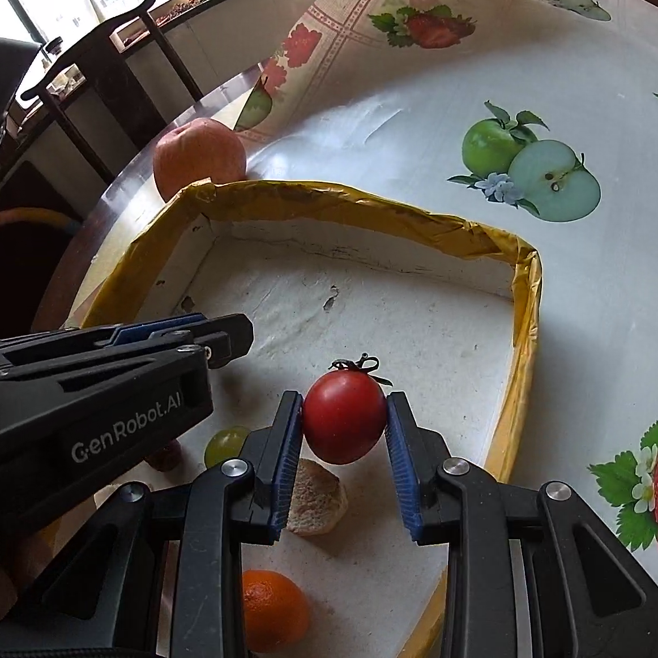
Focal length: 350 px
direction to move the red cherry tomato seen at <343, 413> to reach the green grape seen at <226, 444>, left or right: left
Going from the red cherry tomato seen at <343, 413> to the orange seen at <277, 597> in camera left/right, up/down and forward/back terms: 0.9 inches left, 2.7 inches down and 0.7 inches back.
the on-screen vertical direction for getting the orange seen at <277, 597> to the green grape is up
